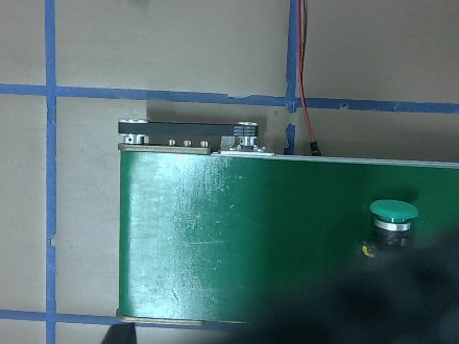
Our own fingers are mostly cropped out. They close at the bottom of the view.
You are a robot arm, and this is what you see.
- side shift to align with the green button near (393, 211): 4 inches right.
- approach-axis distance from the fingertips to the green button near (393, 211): 10 inches.
